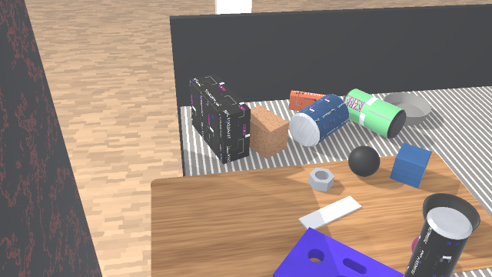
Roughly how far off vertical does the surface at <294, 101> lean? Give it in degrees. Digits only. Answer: 0
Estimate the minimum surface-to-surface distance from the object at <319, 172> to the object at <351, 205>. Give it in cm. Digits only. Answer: 3.0
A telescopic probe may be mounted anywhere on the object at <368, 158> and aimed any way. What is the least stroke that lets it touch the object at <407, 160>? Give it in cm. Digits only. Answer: 2.3
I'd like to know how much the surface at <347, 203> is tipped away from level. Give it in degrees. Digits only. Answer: 0
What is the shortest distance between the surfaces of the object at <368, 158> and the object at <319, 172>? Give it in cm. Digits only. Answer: 3.9
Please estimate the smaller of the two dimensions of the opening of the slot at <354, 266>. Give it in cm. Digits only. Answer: 1.5
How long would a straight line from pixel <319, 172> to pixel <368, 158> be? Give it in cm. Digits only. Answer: 8.9
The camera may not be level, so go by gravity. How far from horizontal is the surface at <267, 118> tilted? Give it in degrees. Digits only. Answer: 0
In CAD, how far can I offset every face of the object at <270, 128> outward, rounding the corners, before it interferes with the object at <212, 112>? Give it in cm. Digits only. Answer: 0.7
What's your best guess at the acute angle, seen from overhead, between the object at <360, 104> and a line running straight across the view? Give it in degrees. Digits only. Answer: 46
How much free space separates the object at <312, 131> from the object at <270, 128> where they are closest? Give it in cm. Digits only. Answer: 2.5
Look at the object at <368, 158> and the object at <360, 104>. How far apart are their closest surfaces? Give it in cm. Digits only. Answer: 8.6
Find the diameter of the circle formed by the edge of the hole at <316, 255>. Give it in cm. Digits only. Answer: 2.5
